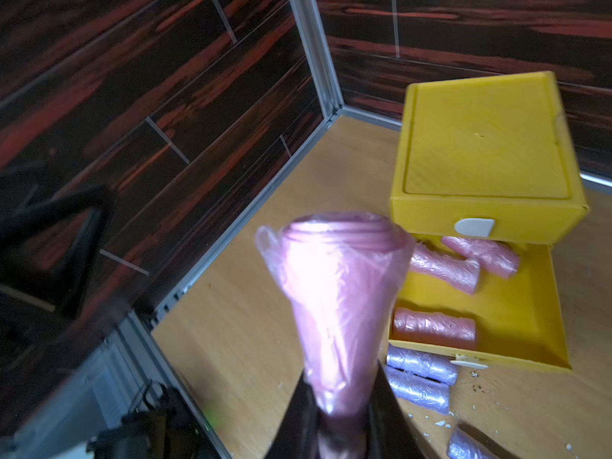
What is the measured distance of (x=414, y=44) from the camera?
49.7 centimetres

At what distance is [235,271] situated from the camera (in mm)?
612

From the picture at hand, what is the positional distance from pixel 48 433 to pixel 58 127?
55.9 centimetres

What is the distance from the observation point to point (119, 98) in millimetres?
457

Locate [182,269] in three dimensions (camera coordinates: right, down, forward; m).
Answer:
(-0.305, 0.093, 0.685)

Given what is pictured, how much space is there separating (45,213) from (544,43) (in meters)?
0.595

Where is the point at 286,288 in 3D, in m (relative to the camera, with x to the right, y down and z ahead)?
(-0.005, 0.016, 0.075)

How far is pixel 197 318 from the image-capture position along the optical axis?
0.584 m

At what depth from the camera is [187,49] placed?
48.7 centimetres

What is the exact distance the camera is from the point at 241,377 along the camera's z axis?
487 mm

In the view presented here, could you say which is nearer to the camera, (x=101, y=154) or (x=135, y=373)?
(x=101, y=154)

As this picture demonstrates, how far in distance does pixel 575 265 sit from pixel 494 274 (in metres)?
0.184

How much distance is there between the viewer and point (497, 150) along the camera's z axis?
0.275 metres

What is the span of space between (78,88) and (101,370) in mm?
519

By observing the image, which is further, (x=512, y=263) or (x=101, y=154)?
(x=101, y=154)

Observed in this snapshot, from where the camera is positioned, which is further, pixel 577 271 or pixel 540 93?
pixel 577 271

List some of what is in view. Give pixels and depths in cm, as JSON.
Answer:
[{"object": "yellow ribbed-plastic chest", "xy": [486, 150], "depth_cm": 27.9}, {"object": "pulled-out drawer", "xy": [518, 302], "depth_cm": 31.2}]

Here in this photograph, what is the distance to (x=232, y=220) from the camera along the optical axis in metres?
0.723
